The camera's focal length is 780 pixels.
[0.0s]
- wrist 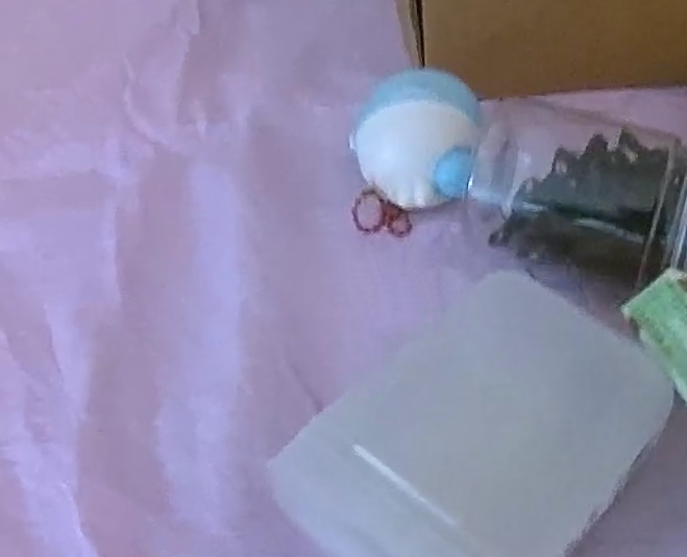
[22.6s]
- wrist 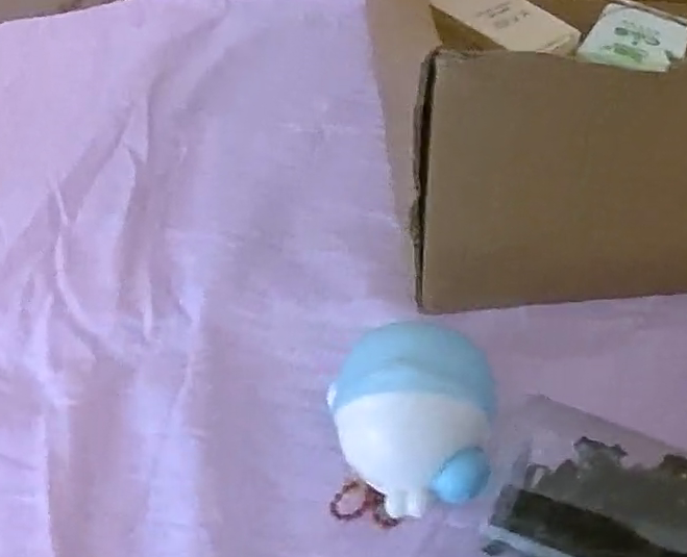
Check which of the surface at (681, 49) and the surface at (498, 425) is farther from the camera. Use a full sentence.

Between the surface at (681, 49) and the surface at (498, 425), the more distant from the lens is the surface at (681, 49).

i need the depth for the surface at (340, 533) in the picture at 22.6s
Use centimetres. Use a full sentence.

The surface at (340, 533) in the picture at 22.6s has a depth from the camera of 21.7 cm.

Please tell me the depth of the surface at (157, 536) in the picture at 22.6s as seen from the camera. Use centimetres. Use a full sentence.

The surface at (157, 536) in the picture at 22.6s lies at roughly 21.8 cm from the camera.

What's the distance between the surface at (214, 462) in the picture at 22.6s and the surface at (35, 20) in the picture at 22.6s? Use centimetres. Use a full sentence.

The distance of the surface at (214, 462) in the picture at 22.6s from the surface at (35, 20) in the picture at 22.6s is about 32.2 cm.

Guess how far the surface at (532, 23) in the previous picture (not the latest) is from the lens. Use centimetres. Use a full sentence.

Looking through the camera, the surface at (532, 23) in the previous picture (not the latest) is about 29.2 cm away.

